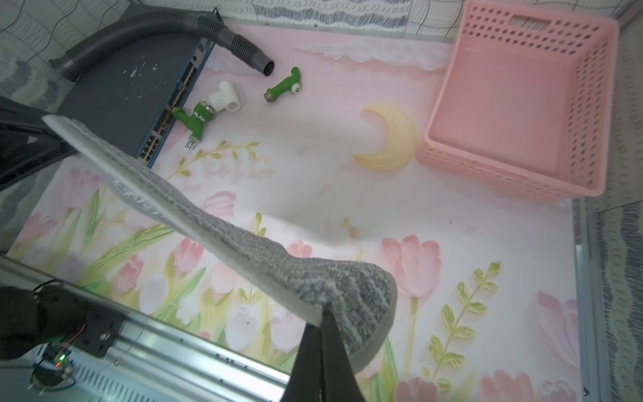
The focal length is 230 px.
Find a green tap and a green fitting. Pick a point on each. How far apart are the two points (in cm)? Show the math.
Green tap: at (204, 112), depth: about 52.6 cm
Green fitting: at (291, 84), depth: about 54.1 cm
Gap in the image plane: about 21.3 cm
Depth gap = 54.1 - 52.6 = 1.5 cm
Straight-line distance = sqrt(gap in the image plane^2 + depth gap^2) = sqrt(21.3^2 + 1.5^2) = 21.4 cm
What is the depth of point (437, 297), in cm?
38.1
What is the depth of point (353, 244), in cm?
42.5
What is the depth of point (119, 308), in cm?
43.5
